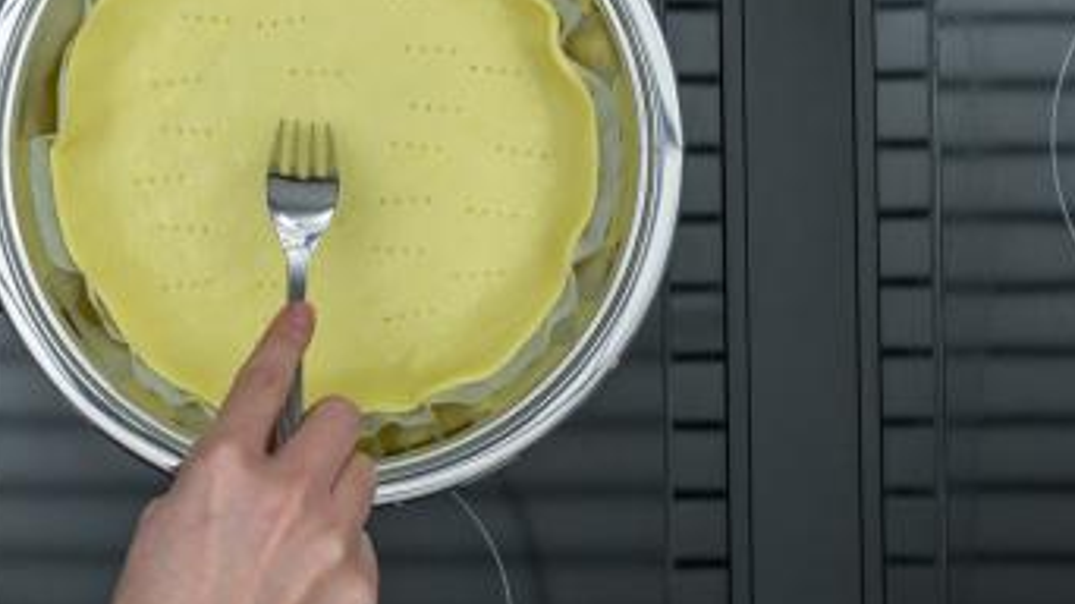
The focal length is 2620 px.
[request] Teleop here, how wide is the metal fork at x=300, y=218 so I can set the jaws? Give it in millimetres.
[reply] 23 mm.
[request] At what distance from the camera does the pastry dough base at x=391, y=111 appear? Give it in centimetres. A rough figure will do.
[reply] 96 cm.
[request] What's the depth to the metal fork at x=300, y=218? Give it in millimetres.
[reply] 928 mm.
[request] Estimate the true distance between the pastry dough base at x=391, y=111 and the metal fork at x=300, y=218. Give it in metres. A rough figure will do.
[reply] 0.06 m.
